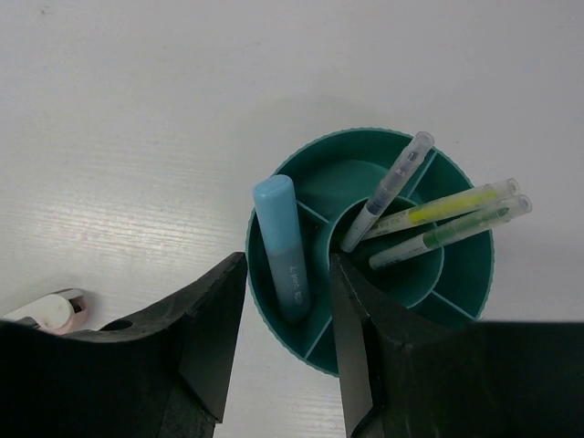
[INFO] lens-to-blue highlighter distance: 7.0 in
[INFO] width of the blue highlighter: 0.8 in
